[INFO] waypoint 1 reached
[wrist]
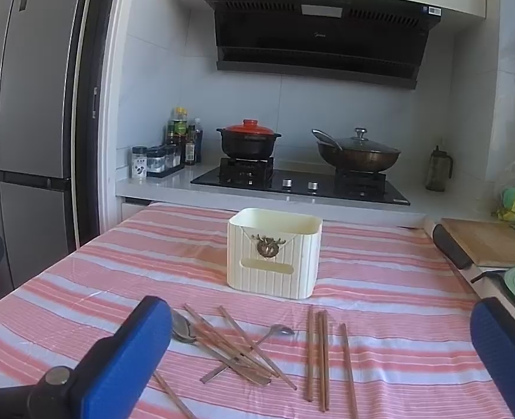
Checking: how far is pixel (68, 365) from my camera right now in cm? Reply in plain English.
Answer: From where the picture was taken, pixel (68, 365) is about 40.3 centimeters away.
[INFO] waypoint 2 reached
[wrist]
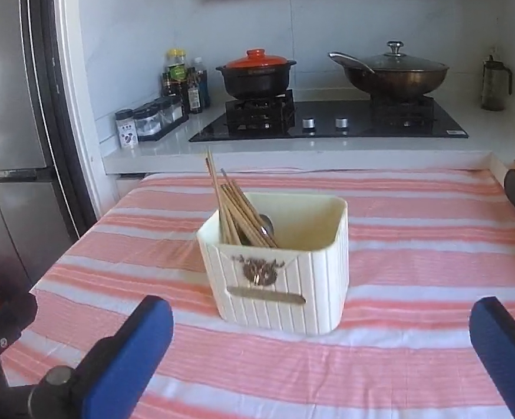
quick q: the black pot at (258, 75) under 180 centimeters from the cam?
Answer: yes
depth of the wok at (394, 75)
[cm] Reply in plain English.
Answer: Along the camera's viewing axis, the wok at (394, 75) is 84.8 centimeters out.
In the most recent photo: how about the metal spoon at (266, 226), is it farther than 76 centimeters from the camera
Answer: no
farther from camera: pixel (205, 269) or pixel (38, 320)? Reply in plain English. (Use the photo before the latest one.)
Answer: Given pixel (205, 269) and pixel (38, 320), the farther one from the lens is pixel (205, 269).
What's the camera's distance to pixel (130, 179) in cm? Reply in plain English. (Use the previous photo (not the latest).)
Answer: Pixel (130, 179) lies at roughly 123.0 centimeters from the camera.
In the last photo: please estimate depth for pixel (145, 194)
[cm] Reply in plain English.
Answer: Relative to the camera, pixel (145, 194) sits at a depth of 84.4 centimeters.
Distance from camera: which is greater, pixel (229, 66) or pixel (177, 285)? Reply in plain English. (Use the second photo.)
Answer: Seen from the camera, of pixel (229, 66) and pixel (177, 285) the further one is pixel (229, 66).
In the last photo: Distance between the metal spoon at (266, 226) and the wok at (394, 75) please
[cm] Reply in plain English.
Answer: The estimated distance from the wok at (394, 75) to the metal spoon at (266, 226) is 62.0 centimeters.
